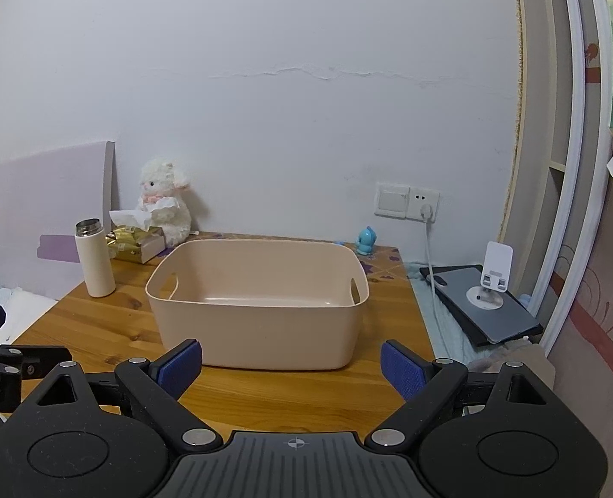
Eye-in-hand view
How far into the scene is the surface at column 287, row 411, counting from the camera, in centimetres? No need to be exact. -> About 35 centimetres.
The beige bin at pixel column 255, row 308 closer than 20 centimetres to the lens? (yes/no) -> No.
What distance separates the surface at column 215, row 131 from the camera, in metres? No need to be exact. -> About 0.79 metres.
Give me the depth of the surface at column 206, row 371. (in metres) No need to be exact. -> About 0.40 metres.
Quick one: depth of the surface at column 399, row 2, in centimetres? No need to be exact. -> About 62 centimetres.
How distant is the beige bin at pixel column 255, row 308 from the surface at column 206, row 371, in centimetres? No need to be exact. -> About 14 centimetres.
